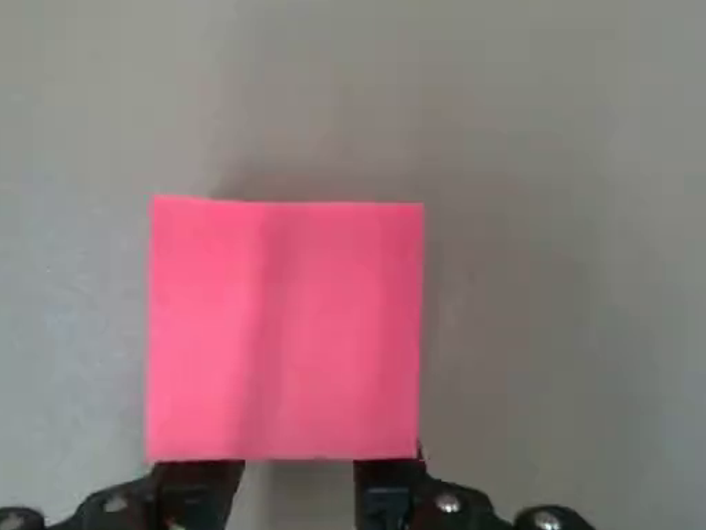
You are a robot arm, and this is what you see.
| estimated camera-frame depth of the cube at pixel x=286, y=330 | 110 mm |
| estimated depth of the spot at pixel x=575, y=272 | 193 mm |
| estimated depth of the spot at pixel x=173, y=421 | 109 mm |
